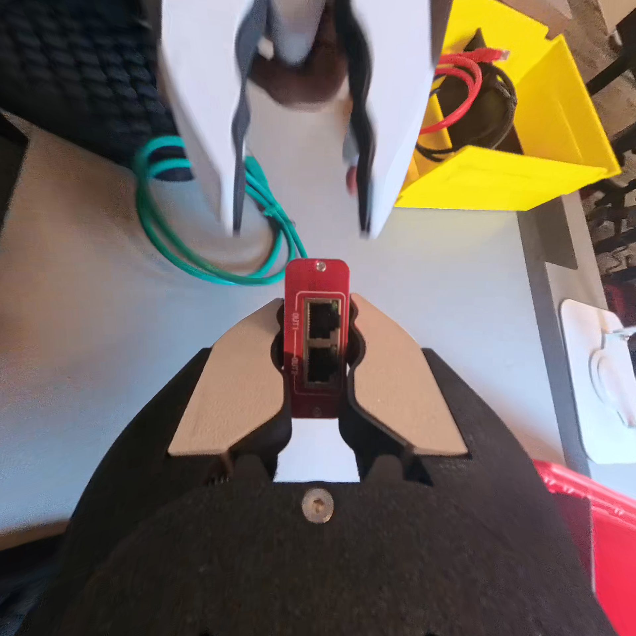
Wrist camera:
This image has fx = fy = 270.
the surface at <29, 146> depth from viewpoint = 7.7 inches
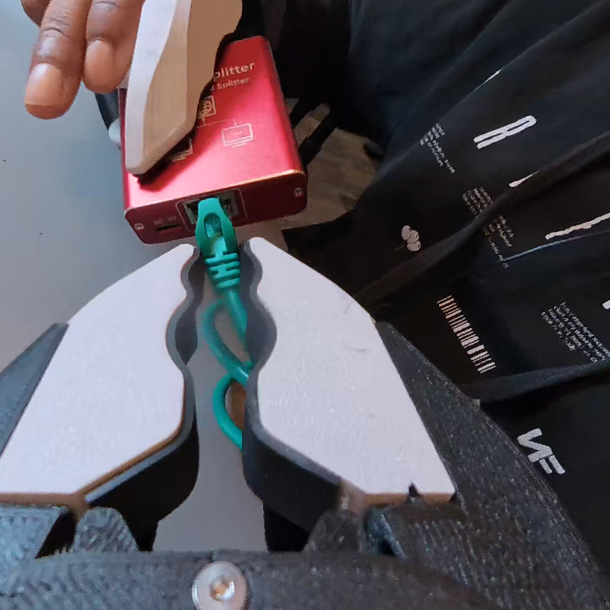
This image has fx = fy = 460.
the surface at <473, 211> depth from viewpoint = 11.7 inches
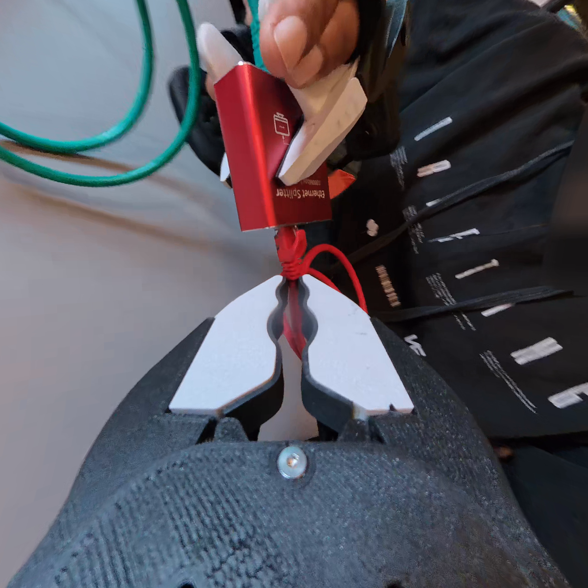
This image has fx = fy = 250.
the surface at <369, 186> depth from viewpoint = 11.8 inches
